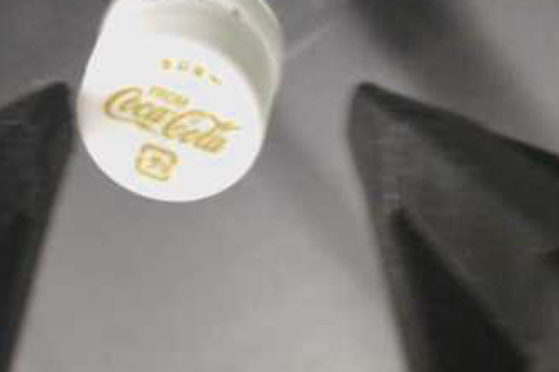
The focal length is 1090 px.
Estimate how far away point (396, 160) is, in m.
0.14
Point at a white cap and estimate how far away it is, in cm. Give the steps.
Position in the image: (184, 67)
Endpoints: (90, 56), (269, 110)
Size in the image = sqrt((269 - 90)**2 + (110 - 56)**2) = 187 px
True size ~ 2.9 cm
Depth = focal length * true size / size in the image = 1090 * 2.9 / 187 = 16.9 cm
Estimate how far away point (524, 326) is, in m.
0.10
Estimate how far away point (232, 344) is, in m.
0.45
